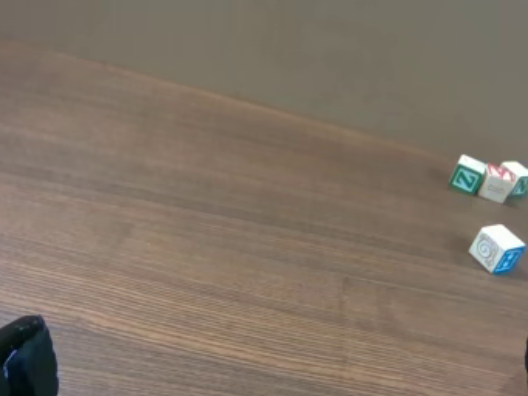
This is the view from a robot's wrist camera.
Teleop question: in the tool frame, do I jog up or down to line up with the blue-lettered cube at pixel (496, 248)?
down

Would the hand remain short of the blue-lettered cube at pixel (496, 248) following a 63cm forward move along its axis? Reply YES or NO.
NO

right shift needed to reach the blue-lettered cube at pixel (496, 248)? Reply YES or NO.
YES

